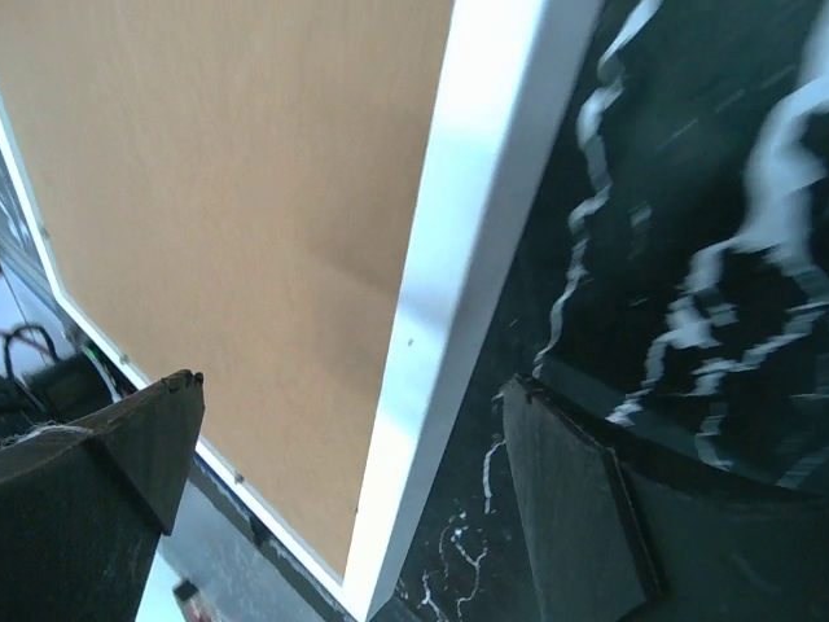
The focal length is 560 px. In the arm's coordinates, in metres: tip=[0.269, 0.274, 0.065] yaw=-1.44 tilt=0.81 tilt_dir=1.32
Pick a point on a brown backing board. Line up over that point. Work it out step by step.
Brown backing board: at (222, 117)
Going straight down, the gripper lands at: (405, 345)
Gap right in the image ≈ -0.084 m
Gap up in the image ≈ 0.048 m
Image right, in the arm's axes = (cos(yaw), sin(yaw)) = (cos(-1.44), sin(-1.44)) = (0.130, -0.991)
Image up, in the arm's axes = (-sin(yaw), cos(yaw)) = (0.991, 0.130)
Move = gap right · image right + gap up · image up = -0.084 · (0.130, -0.991) + 0.048 · (0.991, 0.130) = (0.037, 0.089) m
Goal = tip + move = (0.269, 0.274) + (0.037, 0.089) = (0.306, 0.363) m
Distance to move = √(0.037² + 0.089²) = 0.096 m
Already lined up (within 0.02 m)? 0.096 ≥ 0.02, so no
